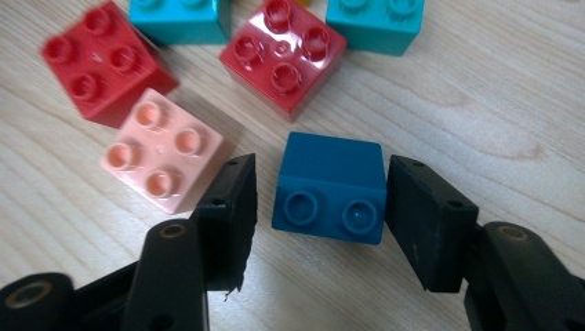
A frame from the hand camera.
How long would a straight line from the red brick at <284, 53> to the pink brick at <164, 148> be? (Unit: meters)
I'd say 0.051 meters.

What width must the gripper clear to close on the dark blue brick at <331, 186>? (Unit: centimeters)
Something like 3.1 centimeters.

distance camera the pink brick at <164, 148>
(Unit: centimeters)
9.9 centimeters from the camera.

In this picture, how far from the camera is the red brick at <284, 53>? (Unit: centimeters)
10.0 centimeters or so.

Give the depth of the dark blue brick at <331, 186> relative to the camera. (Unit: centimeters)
The dark blue brick at <331, 186> sits about 8.6 centimeters away.

